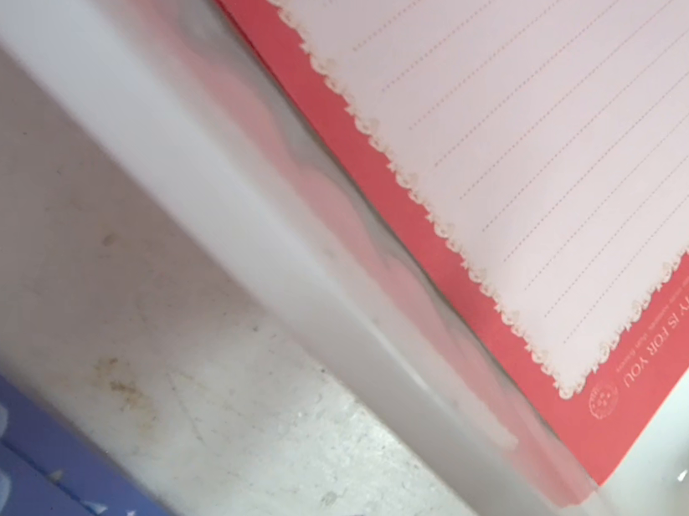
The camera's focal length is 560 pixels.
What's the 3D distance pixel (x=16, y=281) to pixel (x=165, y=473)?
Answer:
4.9 cm
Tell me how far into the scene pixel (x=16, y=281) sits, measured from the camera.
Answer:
It's 13.4 cm away.
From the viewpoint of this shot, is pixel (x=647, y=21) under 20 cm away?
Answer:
Yes.
